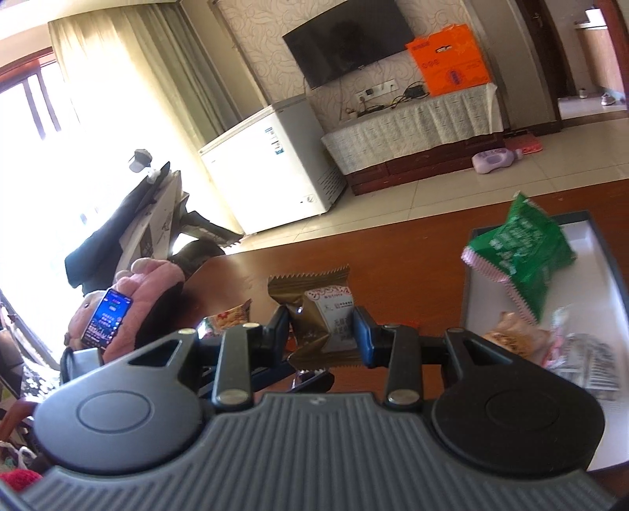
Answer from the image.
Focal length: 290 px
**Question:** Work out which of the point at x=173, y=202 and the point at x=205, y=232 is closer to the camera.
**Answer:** the point at x=173, y=202

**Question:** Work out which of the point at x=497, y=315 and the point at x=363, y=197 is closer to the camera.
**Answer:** the point at x=497, y=315

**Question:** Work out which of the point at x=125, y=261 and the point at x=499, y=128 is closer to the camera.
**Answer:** the point at x=125, y=261

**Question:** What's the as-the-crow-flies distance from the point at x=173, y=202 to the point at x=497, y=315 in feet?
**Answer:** 4.4 feet

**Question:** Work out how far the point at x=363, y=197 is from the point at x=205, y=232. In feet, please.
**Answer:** 3.7 feet

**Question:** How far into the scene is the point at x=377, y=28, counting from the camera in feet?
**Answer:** 5.4 feet

